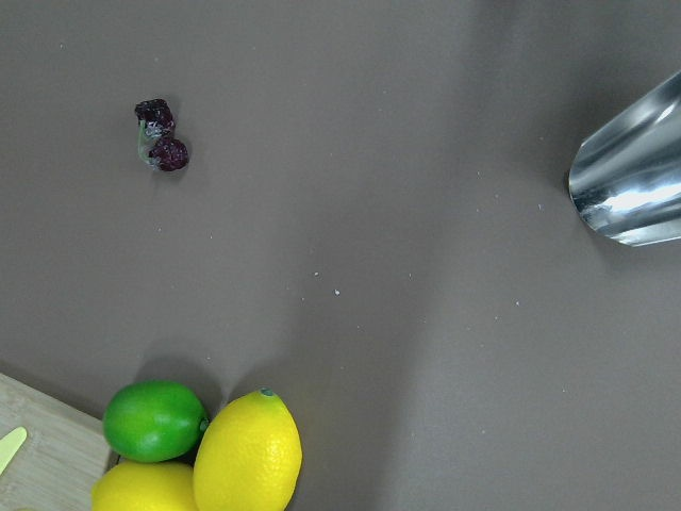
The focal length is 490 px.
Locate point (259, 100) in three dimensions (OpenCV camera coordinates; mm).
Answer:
(-58, -108, 346)

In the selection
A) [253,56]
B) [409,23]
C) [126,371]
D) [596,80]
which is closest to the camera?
[596,80]

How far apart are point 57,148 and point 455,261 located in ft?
1.023

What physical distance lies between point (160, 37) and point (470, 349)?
0.312 m

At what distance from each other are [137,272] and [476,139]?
0.851 feet

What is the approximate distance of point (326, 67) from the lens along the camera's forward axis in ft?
1.102

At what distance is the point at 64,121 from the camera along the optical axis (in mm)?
378

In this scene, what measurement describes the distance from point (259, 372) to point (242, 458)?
0.215 feet

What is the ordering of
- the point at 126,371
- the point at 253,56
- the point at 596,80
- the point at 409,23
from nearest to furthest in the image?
1. the point at 596,80
2. the point at 409,23
3. the point at 253,56
4. the point at 126,371

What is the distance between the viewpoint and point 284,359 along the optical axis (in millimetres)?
346

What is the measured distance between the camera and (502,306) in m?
0.316

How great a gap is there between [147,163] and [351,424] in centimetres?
23.9

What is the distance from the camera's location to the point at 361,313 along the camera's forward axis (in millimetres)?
334

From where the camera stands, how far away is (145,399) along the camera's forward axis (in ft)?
1.063

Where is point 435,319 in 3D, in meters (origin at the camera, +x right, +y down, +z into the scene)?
(0.062, 0.044, 0.325)

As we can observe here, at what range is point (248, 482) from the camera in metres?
0.295

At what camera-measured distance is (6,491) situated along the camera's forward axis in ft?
1.240

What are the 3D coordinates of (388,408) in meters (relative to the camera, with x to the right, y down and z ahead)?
(0.032, 0.104, 0.332)

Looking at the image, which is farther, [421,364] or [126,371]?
[126,371]

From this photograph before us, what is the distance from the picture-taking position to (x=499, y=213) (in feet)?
1.034

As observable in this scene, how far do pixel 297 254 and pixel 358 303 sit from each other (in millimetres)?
54

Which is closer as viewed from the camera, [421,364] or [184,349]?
[421,364]
